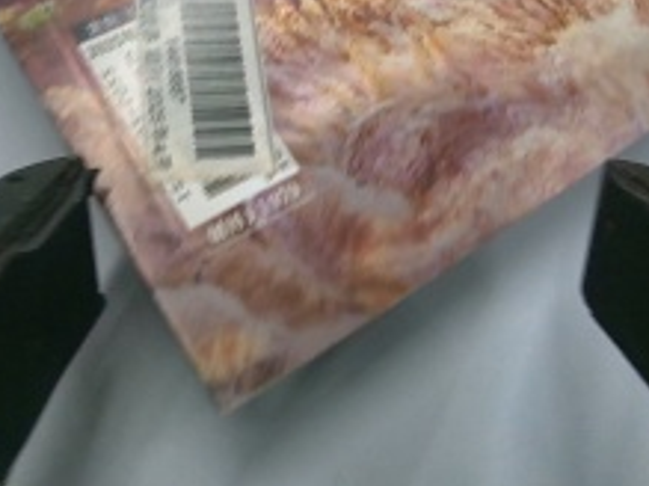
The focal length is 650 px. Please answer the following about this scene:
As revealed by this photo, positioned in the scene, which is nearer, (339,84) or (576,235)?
(339,84)

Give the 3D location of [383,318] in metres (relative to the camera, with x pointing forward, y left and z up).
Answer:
(0.120, -0.011, -0.014)

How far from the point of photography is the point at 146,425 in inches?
4.18

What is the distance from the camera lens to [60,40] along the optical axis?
0.10 m

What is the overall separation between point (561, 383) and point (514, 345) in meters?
0.01

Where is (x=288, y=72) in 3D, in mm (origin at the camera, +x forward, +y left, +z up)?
(109, 6, 29)

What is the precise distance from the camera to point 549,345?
125 mm

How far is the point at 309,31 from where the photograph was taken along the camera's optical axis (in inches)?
4.42

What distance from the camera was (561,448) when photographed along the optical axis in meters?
0.12

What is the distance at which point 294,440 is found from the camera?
0.11 metres

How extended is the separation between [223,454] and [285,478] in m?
0.01

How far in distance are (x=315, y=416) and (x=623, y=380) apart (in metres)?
0.06

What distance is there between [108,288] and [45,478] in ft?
0.10

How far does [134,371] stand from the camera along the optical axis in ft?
0.36

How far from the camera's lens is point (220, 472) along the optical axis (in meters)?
0.11

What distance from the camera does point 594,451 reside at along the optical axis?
11.9 centimetres

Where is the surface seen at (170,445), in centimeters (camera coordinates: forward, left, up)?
(10.6, 2.5, -3.3)

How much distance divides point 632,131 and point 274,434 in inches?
3.43

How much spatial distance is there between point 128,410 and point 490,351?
6.5 cm
